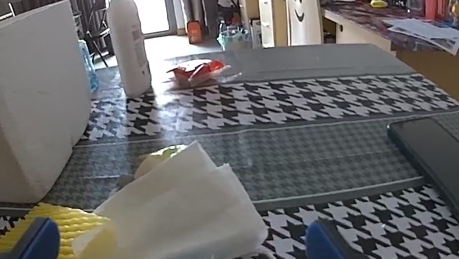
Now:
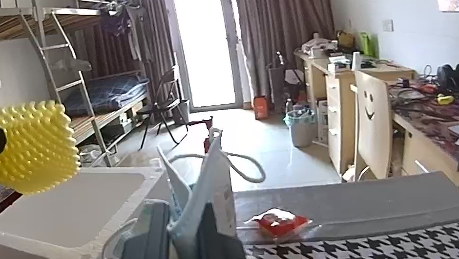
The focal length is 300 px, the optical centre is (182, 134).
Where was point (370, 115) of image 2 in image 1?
[300, 17]
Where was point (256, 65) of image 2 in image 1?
out of view
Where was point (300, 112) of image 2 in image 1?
[234, 32]
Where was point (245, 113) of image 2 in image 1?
[180, 39]
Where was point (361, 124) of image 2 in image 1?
[293, 28]
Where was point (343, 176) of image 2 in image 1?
hidden
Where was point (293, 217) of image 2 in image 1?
[208, 61]
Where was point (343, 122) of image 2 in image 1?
[275, 31]
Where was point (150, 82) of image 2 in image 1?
[82, 14]
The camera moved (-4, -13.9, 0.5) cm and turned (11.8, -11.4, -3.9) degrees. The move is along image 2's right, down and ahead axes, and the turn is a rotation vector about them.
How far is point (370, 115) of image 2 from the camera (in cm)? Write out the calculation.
In image 1: (300, 17)
Lens distortion: too large to triangulate
Depth by eye ≈ 104.8 cm
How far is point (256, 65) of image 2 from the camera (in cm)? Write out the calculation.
In image 1: out of view, so can't triangulate
Depth by eye ≈ 365.2 cm
